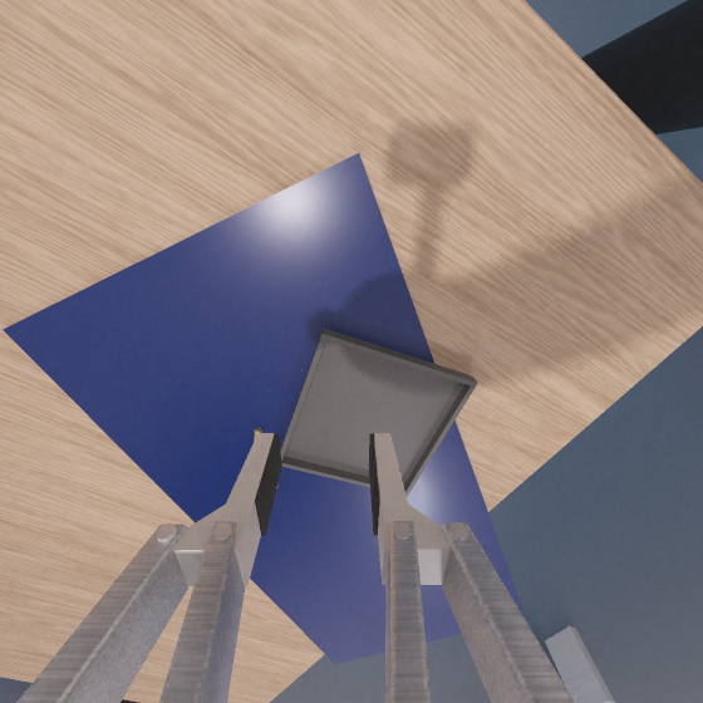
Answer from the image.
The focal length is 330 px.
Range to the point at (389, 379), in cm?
31.4cm

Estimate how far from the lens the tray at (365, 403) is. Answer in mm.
325mm

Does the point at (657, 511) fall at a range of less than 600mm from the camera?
nope

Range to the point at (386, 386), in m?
0.317m

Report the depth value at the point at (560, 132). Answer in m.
0.233m

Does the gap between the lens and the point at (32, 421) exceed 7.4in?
yep

